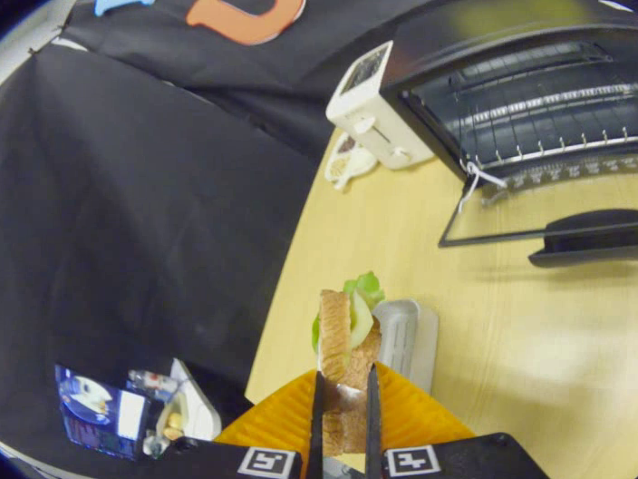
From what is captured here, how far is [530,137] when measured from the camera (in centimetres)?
27.7

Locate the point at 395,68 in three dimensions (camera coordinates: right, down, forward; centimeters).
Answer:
(6.6, -18.6, 22.8)

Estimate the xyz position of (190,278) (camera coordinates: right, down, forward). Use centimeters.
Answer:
(-41.3, 13.6, 88.1)

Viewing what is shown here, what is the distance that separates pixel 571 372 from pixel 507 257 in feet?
0.50

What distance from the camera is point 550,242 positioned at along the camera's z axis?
0.17 meters

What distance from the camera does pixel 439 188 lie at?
1.269 ft

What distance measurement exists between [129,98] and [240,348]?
1060 millimetres

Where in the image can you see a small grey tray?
(405,336)

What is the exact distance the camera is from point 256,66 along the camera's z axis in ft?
2.16

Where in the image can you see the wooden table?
(574, 350)

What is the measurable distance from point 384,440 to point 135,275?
94.3 centimetres

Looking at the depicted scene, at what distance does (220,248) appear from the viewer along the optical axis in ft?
2.99

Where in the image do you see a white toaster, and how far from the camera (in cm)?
(373, 110), 34.3 cm

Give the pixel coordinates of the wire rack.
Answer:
[574, 141]

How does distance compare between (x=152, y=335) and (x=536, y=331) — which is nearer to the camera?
(x=536, y=331)

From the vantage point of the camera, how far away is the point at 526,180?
0.903ft

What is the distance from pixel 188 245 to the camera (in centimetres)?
86.3

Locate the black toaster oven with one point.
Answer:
(554,96)

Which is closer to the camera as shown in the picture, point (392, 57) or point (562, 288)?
point (562, 288)

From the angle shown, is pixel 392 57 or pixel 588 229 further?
pixel 392 57

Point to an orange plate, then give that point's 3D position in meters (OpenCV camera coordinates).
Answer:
(422, 418), at (0.035, 0.071, 0.081)

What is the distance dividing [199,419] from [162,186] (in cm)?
74.8

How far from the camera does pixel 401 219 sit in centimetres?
42.0
